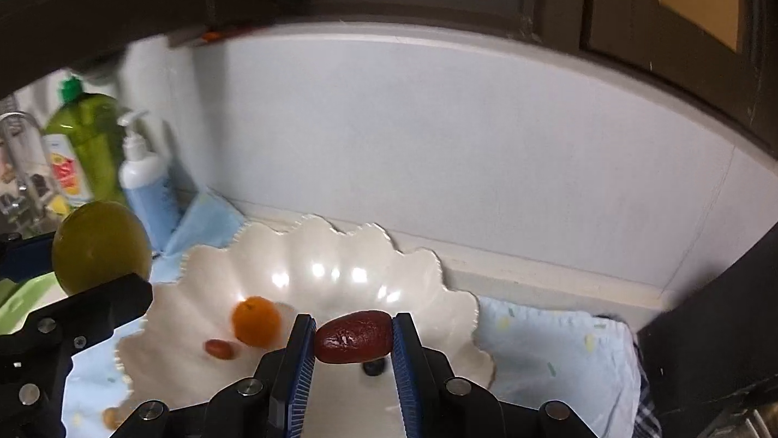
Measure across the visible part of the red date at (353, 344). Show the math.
Actual span ≈ 1.8 cm
Edge pixels: (351, 313), (355, 362)
Apparent span = √((355 − 351)² + (362 − 313)²) = 49 px
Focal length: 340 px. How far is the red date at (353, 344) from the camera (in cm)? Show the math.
Distance from the camera = focal length × actual span / apparent span = 340 × 1.8 / 49 = 12.5 cm
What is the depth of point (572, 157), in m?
0.23
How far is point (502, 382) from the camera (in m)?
0.26
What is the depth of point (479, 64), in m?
0.22
